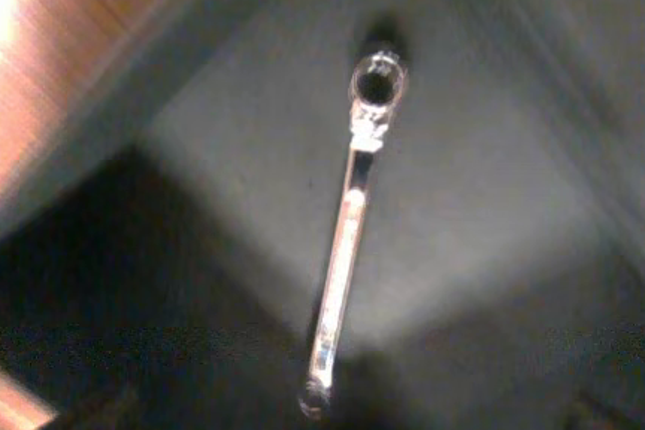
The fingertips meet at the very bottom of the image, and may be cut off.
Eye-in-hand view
1. does the wrench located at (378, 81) fall within 23 cm of gripper tips
yep
